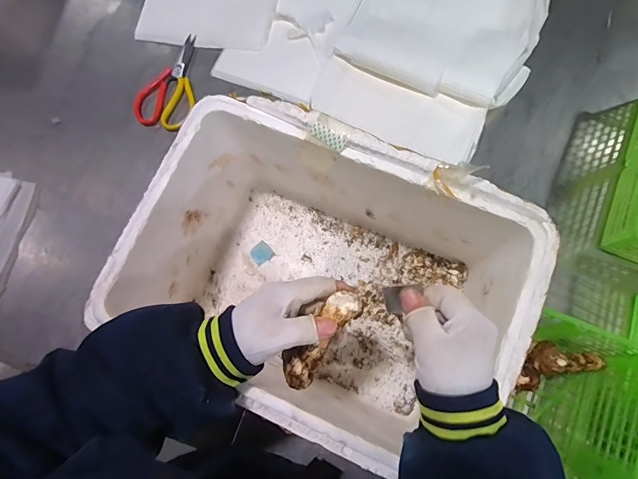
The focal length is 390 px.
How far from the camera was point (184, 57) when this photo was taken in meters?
0.757

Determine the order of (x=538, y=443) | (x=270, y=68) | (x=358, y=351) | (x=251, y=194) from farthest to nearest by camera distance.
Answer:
1. (x=270, y=68)
2. (x=251, y=194)
3. (x=358, y=351)
4. (x=538, y=443)

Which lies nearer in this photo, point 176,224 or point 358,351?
point 176,224

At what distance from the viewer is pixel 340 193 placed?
1.722ft

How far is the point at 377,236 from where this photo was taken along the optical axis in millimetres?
616

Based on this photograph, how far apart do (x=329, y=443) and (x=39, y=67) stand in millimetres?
895

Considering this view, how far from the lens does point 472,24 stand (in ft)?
2.263

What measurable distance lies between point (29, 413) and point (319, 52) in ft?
2.231

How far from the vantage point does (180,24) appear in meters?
0.778

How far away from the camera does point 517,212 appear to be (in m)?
0.399

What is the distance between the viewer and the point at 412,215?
51.9cm

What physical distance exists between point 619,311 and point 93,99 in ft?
3.207

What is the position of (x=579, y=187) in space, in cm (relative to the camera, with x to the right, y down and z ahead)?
(43.6, -8.7, 64.6)

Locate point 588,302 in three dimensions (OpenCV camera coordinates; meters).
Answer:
(0.425, 0.100, 0.603)

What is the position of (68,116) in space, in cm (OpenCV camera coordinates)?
(-46.8, -22.9, 73.2)

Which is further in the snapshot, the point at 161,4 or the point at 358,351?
the point at 161,4

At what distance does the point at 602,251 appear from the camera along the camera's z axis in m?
0.618

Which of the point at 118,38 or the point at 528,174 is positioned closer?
the point at 528,174

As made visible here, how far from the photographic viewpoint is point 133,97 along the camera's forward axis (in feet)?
2.401

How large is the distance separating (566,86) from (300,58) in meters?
0.482

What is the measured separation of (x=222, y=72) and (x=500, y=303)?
63.3 cm

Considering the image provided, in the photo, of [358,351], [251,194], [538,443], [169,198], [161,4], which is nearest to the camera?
[538,443]

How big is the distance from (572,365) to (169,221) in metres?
0.582
